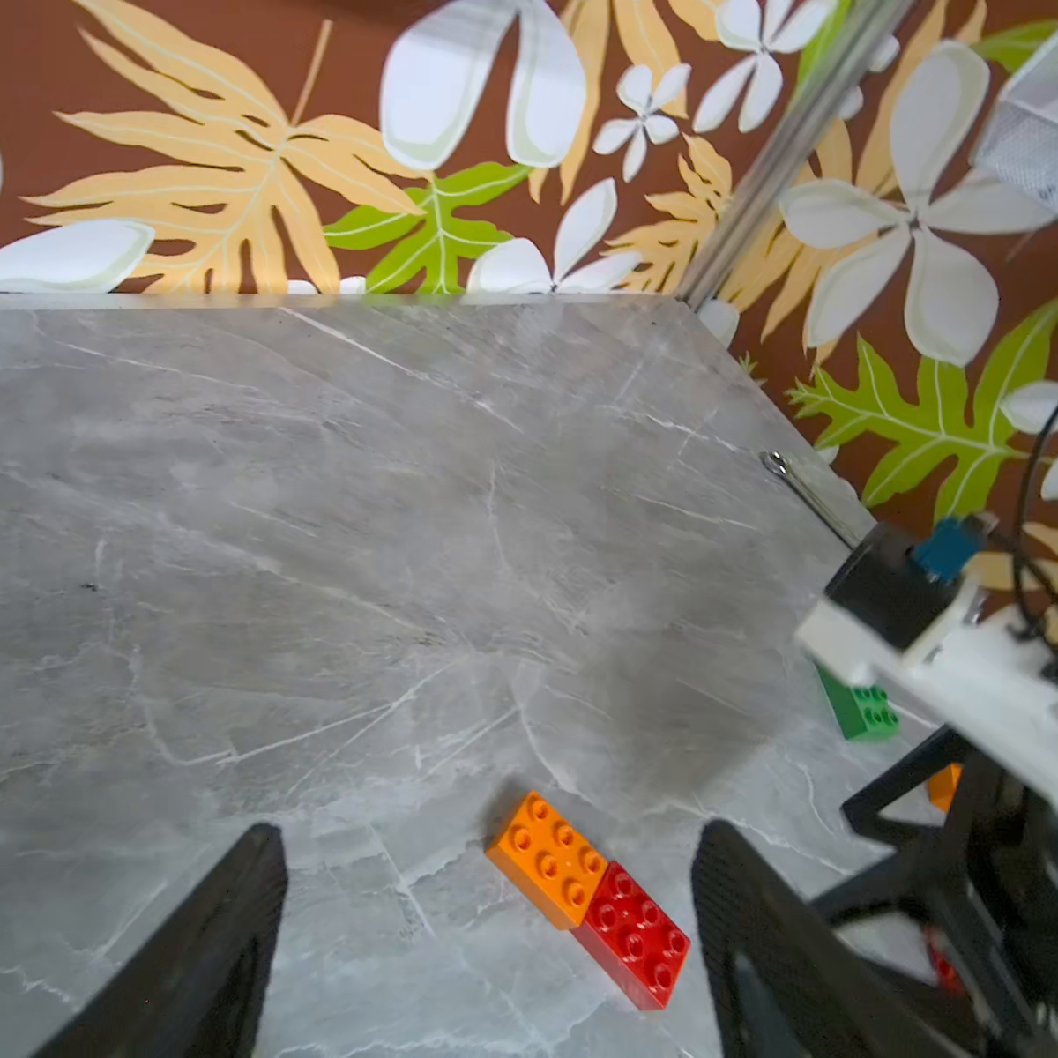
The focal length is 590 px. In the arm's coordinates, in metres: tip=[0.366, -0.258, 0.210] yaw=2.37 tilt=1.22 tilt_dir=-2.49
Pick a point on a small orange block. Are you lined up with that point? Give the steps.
Small orange block: at (542, 853)
Going straight down, the gripper lands at: (309, 993)
Gap right in the picture ~ 0.095 m
Gap up in the picture ~ 0.050 m
Picture right, in the arm's axes = (cos(yaw), sin(yaw)) = (cos(2.37), sin(2.37)) = (-0.717, 0.697)
Picture up, in the arm's axes = (-sin(yaw), cos(yaw)) = (-0.697, -0.717)
Move = gap right * picture right + gap up * picture up = 0.095 * (-0.717, 0.697) + 0.050 * (-0.697, -0.717) = (-0.103, 0.030) m
Target = tip + move = (0.366, -0.258) + (-0.103, 0.030) = (0.263, -0.228) m
Length of the move = sqrt((-0.103)**2 + 0.030**2) = 0.107 m
Lined up (within 0.02 m)? 0.107 >= 0.02, so no
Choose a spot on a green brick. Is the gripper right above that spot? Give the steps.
Green brick: at (866, 718)
Going straight down, the gripper lands at: (309, 993)
Gap right in the picture ~ 0.341 m
Gap up in the picture ~ 0.148 m
Picture right, in the arm's axes = (cos(yaw), sin(yaw)) = (cos(2.37), sin(2.37)) = (-0.717, 0.697)
Picture up, in the arm's axes = (-sin(yaw), cos(yaw)) = (-0.697, -0.717)
Move = gap right * picture right + gap up * picture up = 0.341 * (-0.717, 0.697) + 0.148 * (-0.697, -0.717) = (-0.348, 0.132) m
Target = tip + move = (0.366, -0.258) + (-0.348, 0.132) = (0.018, -0.126) m
Length of the move = sqrt((-0.348)**2 + 0.132**2) = 0.372 m
Lined up (within 0.02 m)? 0.372 >= 0.02, so no
